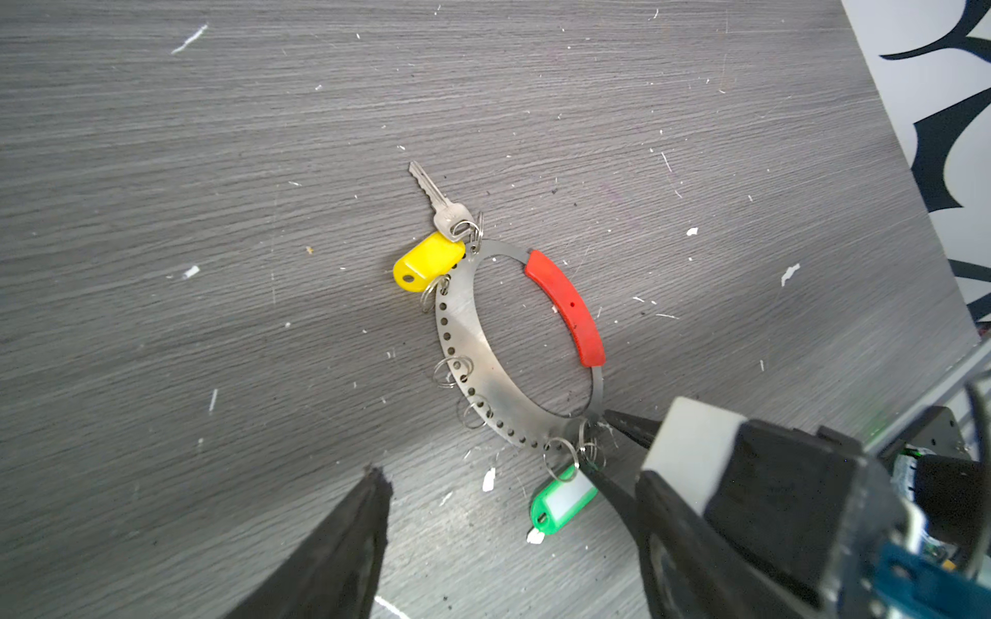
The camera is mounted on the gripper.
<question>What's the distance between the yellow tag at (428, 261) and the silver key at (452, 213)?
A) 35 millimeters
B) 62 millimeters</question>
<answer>A</answer>
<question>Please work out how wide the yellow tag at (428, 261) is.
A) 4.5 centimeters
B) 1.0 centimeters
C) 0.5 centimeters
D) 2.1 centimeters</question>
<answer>D</answer>
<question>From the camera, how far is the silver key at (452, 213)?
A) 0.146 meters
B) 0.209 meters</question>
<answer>B</answer>
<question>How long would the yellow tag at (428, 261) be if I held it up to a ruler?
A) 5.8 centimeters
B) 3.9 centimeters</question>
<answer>B</answer>
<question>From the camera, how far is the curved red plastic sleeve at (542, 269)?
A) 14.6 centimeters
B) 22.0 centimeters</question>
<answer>B</answer>
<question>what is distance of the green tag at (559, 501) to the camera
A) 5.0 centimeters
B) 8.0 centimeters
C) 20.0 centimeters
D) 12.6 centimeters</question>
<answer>C</answer>
